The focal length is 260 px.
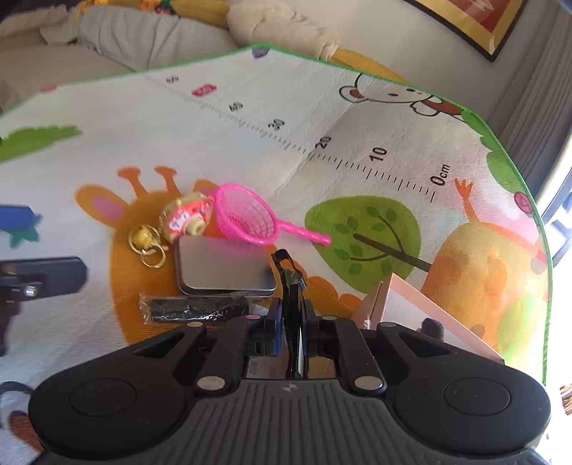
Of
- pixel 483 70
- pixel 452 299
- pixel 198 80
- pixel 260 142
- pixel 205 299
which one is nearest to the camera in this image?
pixel 205 299

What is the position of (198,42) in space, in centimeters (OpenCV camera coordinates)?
(-34.8, -76.1, 77.2)

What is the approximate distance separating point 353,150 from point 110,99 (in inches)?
19.17

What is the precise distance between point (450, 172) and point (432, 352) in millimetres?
360

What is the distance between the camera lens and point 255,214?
11.34 inches

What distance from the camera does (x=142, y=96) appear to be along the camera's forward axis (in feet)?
1.43

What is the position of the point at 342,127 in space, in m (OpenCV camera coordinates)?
(0.096, -0.203, 0.443)

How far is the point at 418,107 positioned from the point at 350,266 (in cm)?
34.7

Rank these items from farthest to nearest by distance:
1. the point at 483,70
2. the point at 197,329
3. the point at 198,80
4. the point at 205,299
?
1. the point at 483,70
2. the point at 198,80
3. the point at 205,299
4. the point at 197,329

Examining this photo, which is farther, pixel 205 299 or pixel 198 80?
pixel 198 80

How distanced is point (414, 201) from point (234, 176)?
25.8cm

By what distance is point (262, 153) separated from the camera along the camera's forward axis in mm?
421

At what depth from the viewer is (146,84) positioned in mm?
466

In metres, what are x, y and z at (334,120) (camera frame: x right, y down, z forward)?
(0.085, -0.226, 0.462)

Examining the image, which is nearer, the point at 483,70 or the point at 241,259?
the point at 241,259

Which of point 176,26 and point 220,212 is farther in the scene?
point 176,26

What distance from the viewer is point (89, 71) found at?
642 mm

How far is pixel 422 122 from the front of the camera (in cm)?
39.9

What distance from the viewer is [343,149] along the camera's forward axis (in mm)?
415

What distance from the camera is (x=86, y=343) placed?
0.13m

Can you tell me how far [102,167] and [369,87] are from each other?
52.6cm

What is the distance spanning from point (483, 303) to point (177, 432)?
0.36 meters

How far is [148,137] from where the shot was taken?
13.28 inches
